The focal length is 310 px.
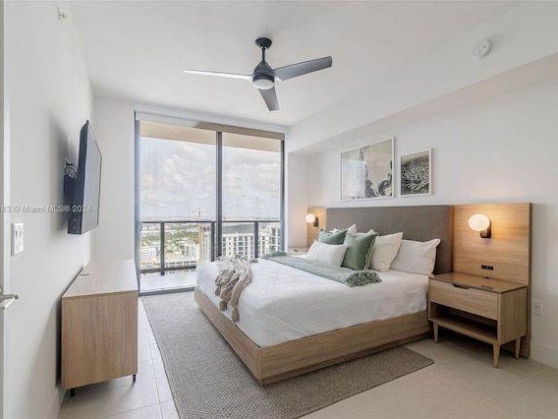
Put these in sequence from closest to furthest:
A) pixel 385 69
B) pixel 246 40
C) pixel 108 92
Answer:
1. pixel 246 40
2. pixel 385 69
3. pixel 108 92

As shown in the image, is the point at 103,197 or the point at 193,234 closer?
the point at 103,197

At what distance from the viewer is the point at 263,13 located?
2436 millimetres

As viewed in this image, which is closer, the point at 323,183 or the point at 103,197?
the point at 103,197

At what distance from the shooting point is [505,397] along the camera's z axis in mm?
2091

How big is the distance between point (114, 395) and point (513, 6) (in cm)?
406

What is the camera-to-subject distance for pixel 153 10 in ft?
7.89

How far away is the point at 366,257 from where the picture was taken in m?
3.40

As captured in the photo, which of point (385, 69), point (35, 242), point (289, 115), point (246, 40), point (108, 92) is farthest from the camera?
point (289, 115)

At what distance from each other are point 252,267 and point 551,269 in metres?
2.78

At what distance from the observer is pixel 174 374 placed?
2393 millimetres

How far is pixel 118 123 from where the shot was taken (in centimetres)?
433

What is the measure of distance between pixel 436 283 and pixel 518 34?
83.9 inches

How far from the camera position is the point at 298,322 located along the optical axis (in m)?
2.32

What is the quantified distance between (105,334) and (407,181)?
3496 mm

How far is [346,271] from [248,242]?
269 centimetres

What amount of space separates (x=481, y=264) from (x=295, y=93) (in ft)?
9.49

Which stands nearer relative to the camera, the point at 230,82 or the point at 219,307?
the point at 219,307

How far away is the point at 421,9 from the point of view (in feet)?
7.83

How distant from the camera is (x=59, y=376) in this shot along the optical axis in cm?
204

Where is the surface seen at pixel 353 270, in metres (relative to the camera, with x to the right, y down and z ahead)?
(0.79, 0.65, 3.25)

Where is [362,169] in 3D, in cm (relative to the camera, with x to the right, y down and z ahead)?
(124, -59, 450)

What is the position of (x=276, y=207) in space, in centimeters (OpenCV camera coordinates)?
(-5, -5, 577)
